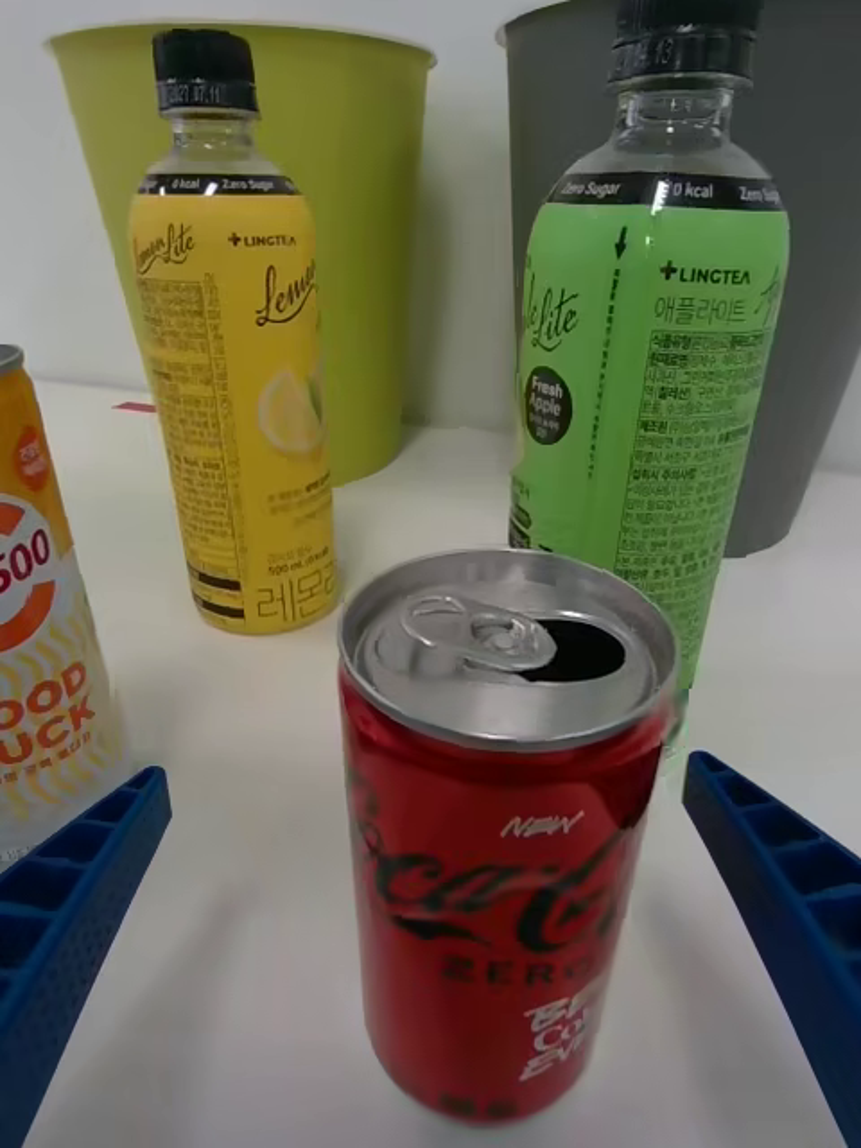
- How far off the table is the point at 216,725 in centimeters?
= 0.0
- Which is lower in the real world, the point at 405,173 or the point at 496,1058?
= point at 496,1058
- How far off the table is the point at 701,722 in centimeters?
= 0.0
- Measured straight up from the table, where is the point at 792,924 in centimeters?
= 7.4
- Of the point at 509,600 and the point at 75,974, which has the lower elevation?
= point at 75,974
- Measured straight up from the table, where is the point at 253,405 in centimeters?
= 9.7
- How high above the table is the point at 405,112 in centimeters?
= 19.9
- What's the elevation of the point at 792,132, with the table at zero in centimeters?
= 18.4
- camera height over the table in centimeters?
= 16.5
